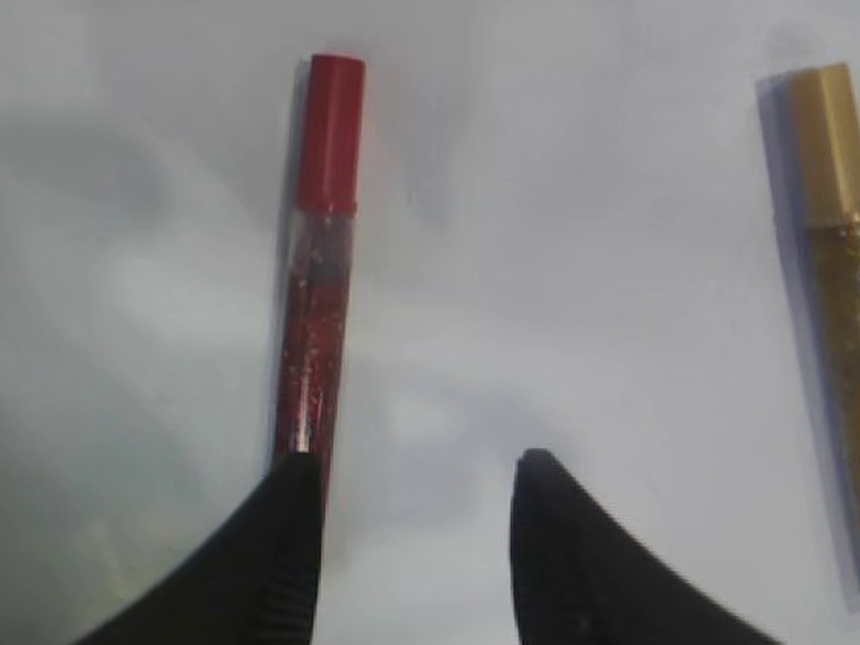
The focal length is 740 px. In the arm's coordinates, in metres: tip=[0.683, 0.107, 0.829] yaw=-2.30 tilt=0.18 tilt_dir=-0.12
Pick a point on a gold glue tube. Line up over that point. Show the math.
Gold glue tube: at (847, 317)
Going straight down, the gripper lands at: (437, 382)
Error right in the image ≈ 0.088 m
Error up in the image ≈ 0.021 m
Image right, in the arm's axes = (cos(yaw), sin(yaw)) = (cos(-2.30), sin(-2.30)) = (-0.666, -0.746)
Image up, in the arm's axes = (-sin(yaw), cos(yaw)) = (0.746, -0.666)
Move = error right × image right + error up × image up = 0.088 × (-0.666, -0.746) + 0.021 × (0.746, -0.666) = (-0.043, -0.080) m
Goal = tip + move = (0.683, 0.107) + (-0.043, -0.080) = (0.640, 0.027) m
Length of the move = √((-0.043)² + (-0.080)²) = 0.091 m
Already lined up (within 0.02 m)? 0.091 ≥ 0.02, so no
